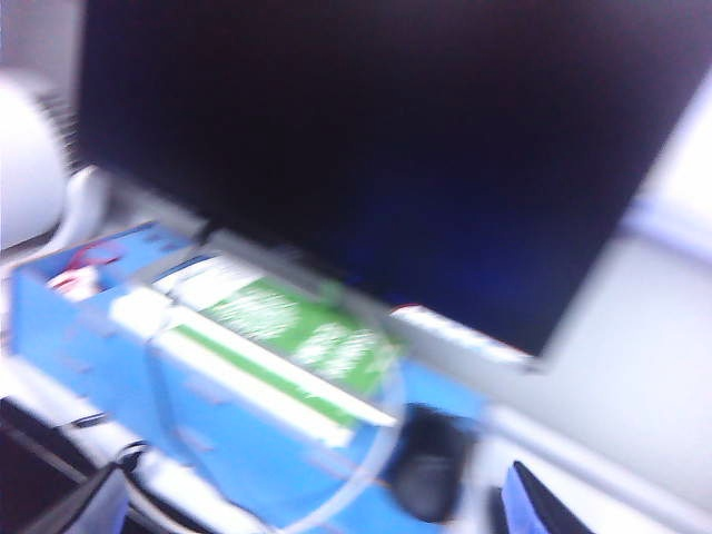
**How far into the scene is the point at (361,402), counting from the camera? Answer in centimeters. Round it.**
Maybe 47 centimeters.

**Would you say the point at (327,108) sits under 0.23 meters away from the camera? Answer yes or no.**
no

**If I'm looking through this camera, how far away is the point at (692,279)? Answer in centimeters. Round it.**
Approximately 47 centimeters.

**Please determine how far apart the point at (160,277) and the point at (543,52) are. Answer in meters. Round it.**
Looks like 0.42 meters.

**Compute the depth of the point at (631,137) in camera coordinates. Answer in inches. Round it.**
Depth: 14 inches.

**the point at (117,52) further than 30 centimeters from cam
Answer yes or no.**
yes

